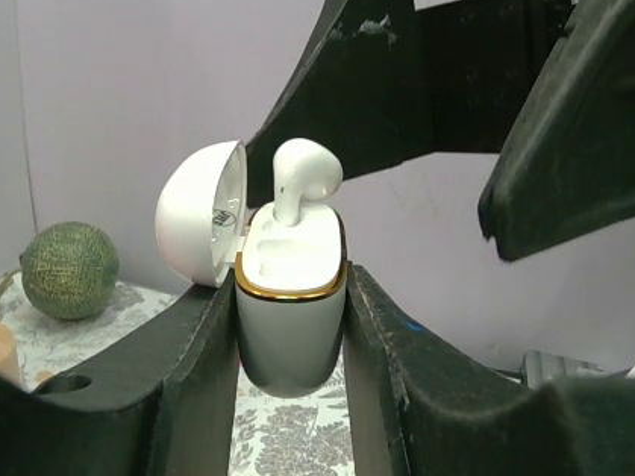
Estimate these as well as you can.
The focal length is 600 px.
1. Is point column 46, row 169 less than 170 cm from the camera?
yes
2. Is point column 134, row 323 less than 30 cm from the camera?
no
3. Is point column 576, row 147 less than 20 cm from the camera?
yes
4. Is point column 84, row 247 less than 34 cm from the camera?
no
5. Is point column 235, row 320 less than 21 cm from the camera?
yes
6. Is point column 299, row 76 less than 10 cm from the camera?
no
